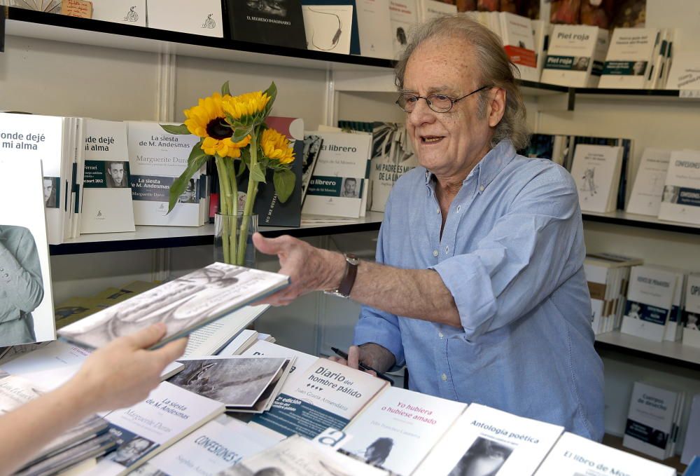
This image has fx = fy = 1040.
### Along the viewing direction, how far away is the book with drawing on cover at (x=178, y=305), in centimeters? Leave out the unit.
116.6

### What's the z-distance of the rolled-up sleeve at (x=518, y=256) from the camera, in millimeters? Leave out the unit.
1413

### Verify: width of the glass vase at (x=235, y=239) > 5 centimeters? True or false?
true

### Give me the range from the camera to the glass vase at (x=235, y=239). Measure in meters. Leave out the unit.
1.665

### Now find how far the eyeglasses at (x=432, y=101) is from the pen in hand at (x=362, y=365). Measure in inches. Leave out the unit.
16.9

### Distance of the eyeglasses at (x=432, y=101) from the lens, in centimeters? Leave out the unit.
164.0

